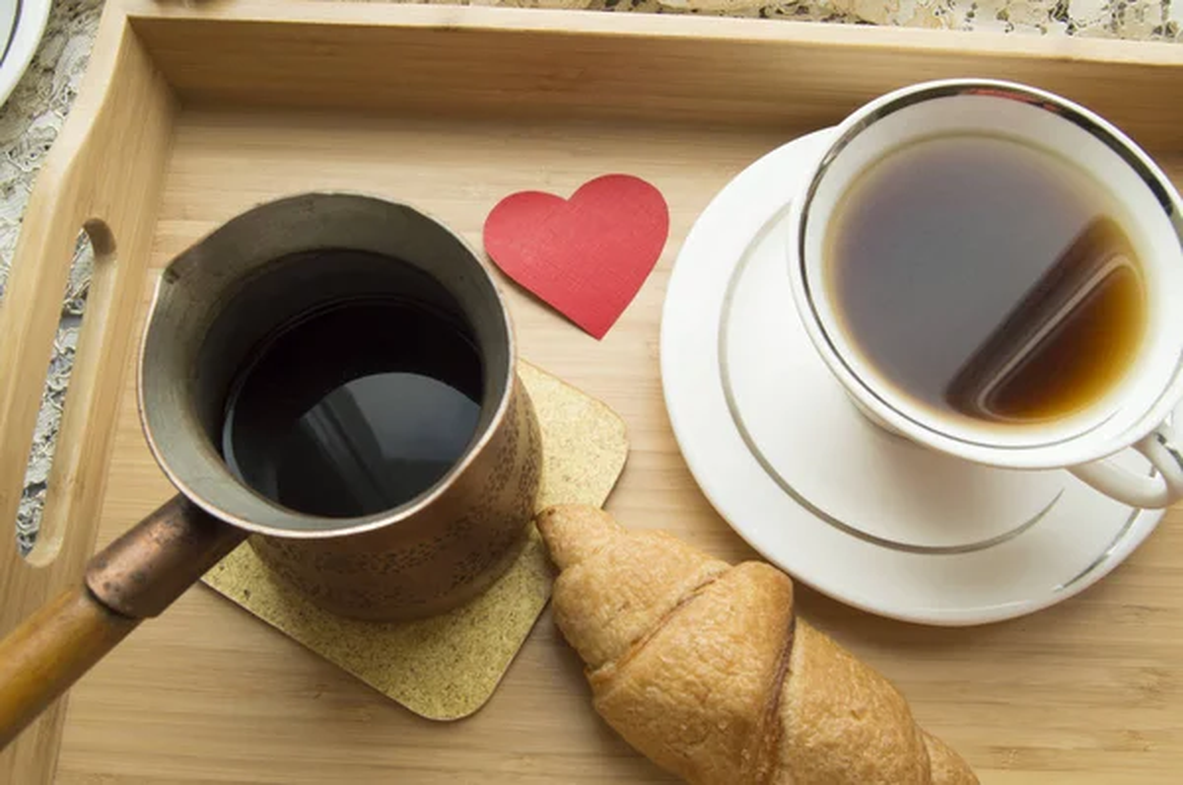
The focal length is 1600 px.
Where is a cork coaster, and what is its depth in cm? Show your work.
Pixel: (476, 628)
Edges: (342, 667), (626, 446)
Span in pixels = √((626 − 342)² + (667 − 446)²) = 360 px
True span ≈ 9.6 cm
Depth = focal length × true span / span in pixels = 1600 × 9.6 / 360 = 42.7 cm
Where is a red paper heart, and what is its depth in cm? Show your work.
Pixel: (582, 245)
Edges: (487, 251), (665, 239)
Span in pixels = √((665 − 487)² + (251 − 239)²) = 178 px
True span ≈ 5.1 cm
Depth = focal length × true span / span in pixels = 1600 × 5.1 / 178 = 45.8 cm
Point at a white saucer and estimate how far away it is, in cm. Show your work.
Pixel: (842, 458)
Edges: (673, 281), (1040, 608)
Span in pixels = √((1040 − 673)² + (608 − 281)²) = 492 px
True span ≈ 13.1 cm
Depth = focal length × true span / span in pixels = 1600 × 13.1 / 492 = 42.6 cm
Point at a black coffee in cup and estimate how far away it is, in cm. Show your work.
Pixel: (988, 281)
Edges: (838, 202), (1134, 356)
Span in pixels = √((1134 − 838)² + (356 − 202)²) = 334 px
True span ≈ 8.7 cm
Depth = focal length × true span / span in pixels = 1600 × 8.7 / 334 = 41.7 cm
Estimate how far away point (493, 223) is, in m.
0.457
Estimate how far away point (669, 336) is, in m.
0.437
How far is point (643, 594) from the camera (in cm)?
40.9
